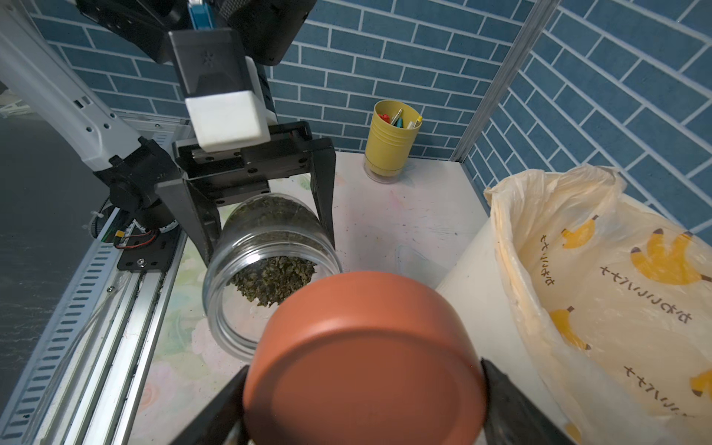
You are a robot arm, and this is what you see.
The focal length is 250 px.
How far off is the spot at pixel x=375, y=241 from whoever took this picture, in millimeters? Number only.
569
How far off is the spot at pixel x=269, y=222 from whoever took this picture, in millimeters? Number only.
170
How far off is the spot at pixel x=332, y=61 from whoever took this picture, in millimeters? Number only.
596
How far off is the spot at pixel x=318, y=419 from whoever took this picture, in millimeters? Number only.
77
How far off is the spot at pixel x=445, y=86 from whoever took this picture, in millimeters? Number only.
667
How far off is the spot at pixel x=119, y=392 from whoever took this picture, in millimeters? Number only.
329
